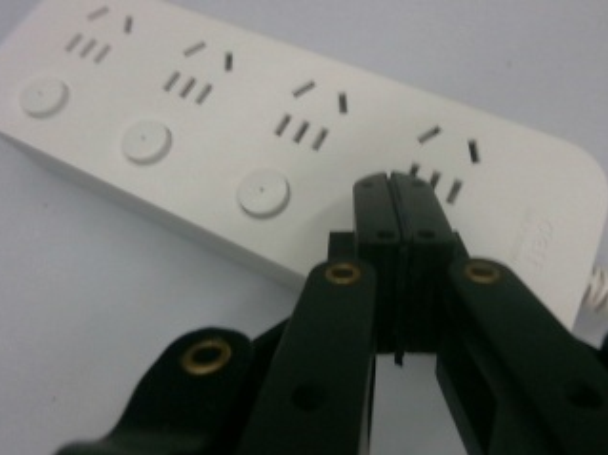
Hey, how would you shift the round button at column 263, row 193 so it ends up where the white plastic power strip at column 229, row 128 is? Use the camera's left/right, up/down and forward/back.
left by 13 millimeters, up by 21 millimeters and forward by 10 millimeters
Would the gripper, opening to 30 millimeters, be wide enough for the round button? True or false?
true
